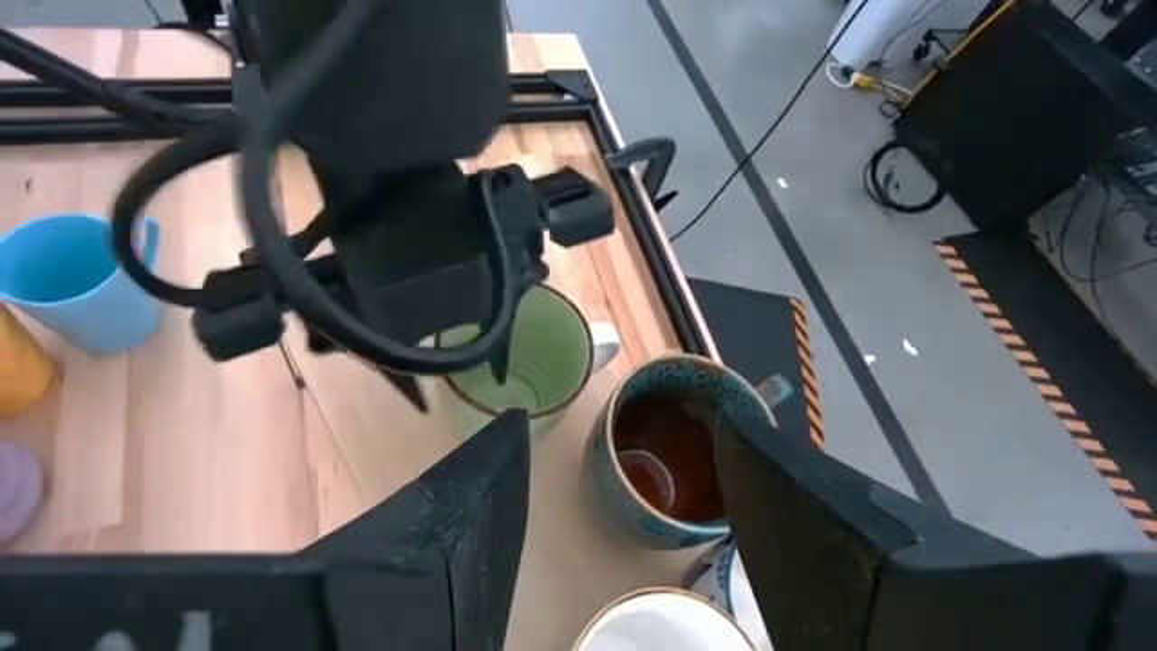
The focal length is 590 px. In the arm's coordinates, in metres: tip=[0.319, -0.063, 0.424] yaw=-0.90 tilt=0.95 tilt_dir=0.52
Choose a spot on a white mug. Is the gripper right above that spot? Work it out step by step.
White mug: at (660, 624)
Where the gripper would land: (476, 638)
Error right in the picture ≈ 0.068 m
Error up in the picture ≈ -0.014 m, ignoring height (the point only appears above the landing spot because of the viewpoint)
Picture right, in the arm's axes = (cos(yaw), sin(yaw)) = (cos(-0.90), sin(-0.90)) = (0.622, -0.783)
Picture up, in the arm's axes = (-sin(yaw), cos(yaw)) = (0.783, 0.622)
Move = error right × picture right + error up × picture up = 0.068 × (0.622, -0.783) + (-0.014) × (0.783, 0.622) = (0.031, -0.062) m
Target = tip + move = (0.319, -0.063) + (0.031, -0.062) = (0.350, -0.125) m
Length of the move = √(0.031² + (-0.062)²) = 0.069 m
Lined up (within 0.02 m)? 0.069 ≥ 0.02, so no
